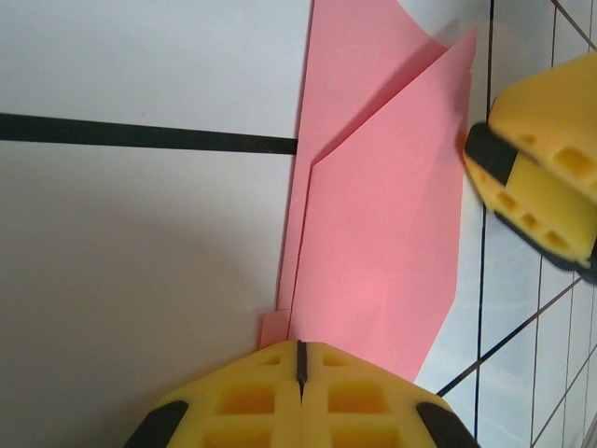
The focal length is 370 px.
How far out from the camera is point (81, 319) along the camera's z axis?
2.49 inches

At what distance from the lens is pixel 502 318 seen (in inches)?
8.03

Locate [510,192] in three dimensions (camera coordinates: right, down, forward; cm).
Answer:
(8.4, -1.3, 14.5)

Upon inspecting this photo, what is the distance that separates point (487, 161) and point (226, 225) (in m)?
0.115

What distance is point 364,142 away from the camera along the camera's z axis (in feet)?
0.364

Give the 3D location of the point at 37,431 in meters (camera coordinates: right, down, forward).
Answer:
(-0.043, 0.034, 0.060)

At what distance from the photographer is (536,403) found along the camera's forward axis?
0.266 meters

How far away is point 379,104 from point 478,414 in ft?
0.562

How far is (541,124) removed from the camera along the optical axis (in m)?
0.108

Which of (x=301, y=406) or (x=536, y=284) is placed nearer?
(x=301, y=406)

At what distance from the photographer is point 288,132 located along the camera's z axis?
0.300ft

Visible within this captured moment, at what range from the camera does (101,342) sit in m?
0.066

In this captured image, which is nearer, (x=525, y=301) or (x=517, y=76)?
(x=517, y=76)

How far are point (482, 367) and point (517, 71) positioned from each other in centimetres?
15.6

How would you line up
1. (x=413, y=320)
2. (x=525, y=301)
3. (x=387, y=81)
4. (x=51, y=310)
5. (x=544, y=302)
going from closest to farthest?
(x=51, y=310) → (x=387, y=81) → (x=413, y=320) → (x=525, y=301) → (x=544, y=302)

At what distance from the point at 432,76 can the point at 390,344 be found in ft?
0.322

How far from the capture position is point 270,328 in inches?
3.61

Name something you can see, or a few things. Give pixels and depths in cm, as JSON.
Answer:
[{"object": "table", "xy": [141, 281], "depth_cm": 7.0}]
